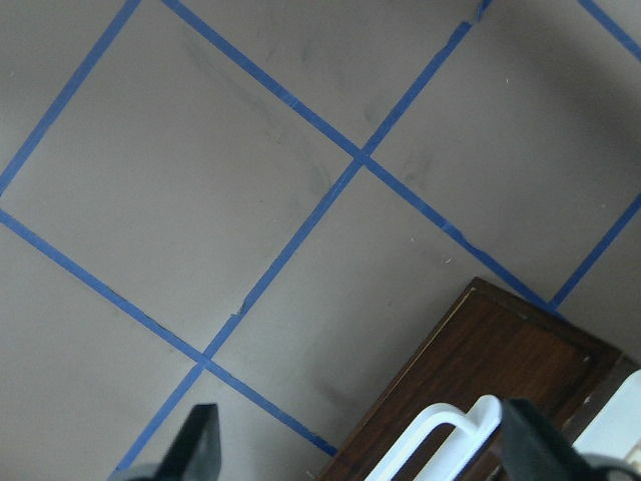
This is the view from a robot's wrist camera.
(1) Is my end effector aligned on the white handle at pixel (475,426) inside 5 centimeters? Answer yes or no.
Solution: No.
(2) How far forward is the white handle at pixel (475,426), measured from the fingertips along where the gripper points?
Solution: Looks like 12.3 centimeters.
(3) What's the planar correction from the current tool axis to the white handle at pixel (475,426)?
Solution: Move the gripper 8.3 centimeters right and 6.9 centimeters down.
